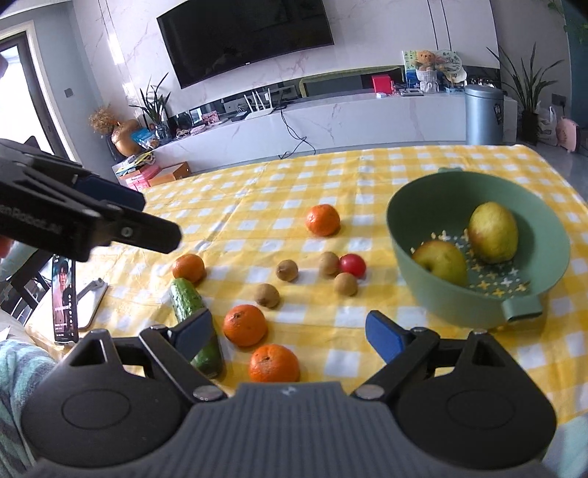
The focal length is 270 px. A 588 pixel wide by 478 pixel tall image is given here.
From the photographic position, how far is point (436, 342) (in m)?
0.08

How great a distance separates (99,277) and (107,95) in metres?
2.60

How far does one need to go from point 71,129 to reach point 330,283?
2.93m

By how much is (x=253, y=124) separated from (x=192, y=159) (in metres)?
0.61

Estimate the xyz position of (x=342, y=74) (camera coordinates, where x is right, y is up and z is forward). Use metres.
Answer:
(0.358, 1.183, 1.595)

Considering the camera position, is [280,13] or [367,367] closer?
[367,367]

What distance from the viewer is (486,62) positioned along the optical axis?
118.9 cm

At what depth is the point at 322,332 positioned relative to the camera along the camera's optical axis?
10.24 inches

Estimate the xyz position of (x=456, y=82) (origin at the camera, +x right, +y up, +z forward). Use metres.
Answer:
(1.078, 1.075, 1.303)

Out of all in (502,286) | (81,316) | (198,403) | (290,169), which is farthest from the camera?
(290,169)

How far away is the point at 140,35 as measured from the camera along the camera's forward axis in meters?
1.54

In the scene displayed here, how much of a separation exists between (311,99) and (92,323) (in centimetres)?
184.7

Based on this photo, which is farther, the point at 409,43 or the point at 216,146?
the point at 216,146

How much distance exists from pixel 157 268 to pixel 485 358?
0.45 meters

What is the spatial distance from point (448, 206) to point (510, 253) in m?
0.10

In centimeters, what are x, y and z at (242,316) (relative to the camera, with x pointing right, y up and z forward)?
(-4.6, -6.6, 25.9)

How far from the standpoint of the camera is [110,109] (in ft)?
6.65

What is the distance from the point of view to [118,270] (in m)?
0.45

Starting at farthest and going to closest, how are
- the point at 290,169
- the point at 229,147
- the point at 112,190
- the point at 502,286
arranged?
the point at 229,147, the point at 290,169, the point at 502,286, the point at 112,190

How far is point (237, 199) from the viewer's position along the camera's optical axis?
1.752ft

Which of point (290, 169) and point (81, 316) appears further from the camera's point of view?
point (290, 169)

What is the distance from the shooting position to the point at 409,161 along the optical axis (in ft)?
1.61

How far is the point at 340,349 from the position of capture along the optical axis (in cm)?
24.0
